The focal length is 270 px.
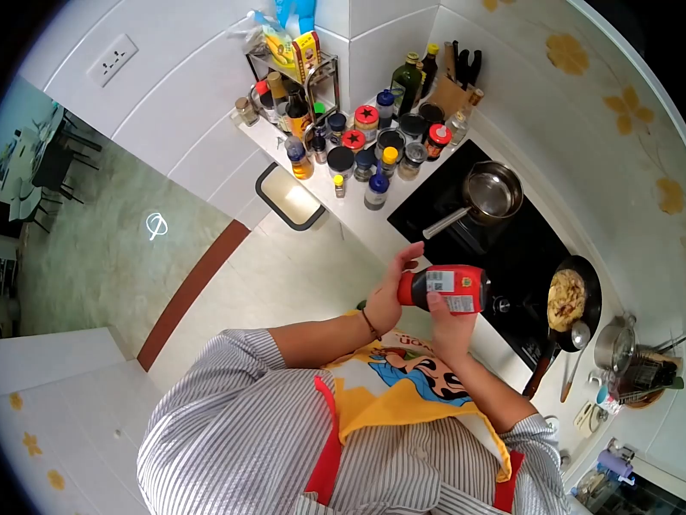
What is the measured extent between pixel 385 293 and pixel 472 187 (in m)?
0.553

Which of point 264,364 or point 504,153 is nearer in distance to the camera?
point 264,364

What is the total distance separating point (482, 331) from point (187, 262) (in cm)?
182.8

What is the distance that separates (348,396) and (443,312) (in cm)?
18.4

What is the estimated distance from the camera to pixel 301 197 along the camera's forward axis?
1083mm

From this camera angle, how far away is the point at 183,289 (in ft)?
5.467

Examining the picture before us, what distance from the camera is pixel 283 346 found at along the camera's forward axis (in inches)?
15.18

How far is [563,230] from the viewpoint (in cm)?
73.2

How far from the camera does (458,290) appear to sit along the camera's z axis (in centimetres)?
34.6

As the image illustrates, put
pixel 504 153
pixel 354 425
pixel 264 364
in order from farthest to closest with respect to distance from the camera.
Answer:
pixel 504 153, pixel 264 364, pixel 354 425

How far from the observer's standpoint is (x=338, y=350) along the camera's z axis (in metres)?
0.395

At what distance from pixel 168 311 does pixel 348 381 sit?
195.7 centimetres

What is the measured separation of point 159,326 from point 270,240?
1217 millimetres

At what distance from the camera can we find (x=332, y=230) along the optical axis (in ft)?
4.635

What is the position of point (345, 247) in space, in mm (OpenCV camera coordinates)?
(14, -53, 1375)

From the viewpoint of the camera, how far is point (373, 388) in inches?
11.31

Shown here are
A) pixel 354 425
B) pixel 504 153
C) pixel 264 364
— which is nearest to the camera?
pixel 354 425

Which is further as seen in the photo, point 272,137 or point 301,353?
point 272,137

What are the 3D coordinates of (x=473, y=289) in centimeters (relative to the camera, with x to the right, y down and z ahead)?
(17.9, 4.3, 33.4)

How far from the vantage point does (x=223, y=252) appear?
5.489ft

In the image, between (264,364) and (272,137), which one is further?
(272,137)

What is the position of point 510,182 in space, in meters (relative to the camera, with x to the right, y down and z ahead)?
(0.485, -0.232, 0.645)

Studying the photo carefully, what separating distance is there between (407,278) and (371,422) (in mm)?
246
